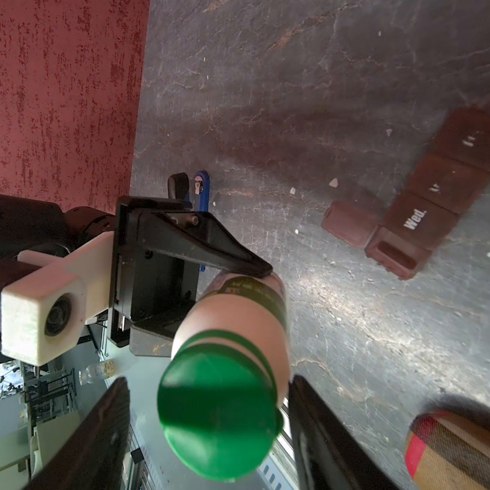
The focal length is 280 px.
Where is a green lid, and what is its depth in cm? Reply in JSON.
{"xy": [219, 414], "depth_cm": 8.1}
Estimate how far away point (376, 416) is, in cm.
25.5
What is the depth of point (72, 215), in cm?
23.1
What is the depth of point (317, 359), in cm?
30.1
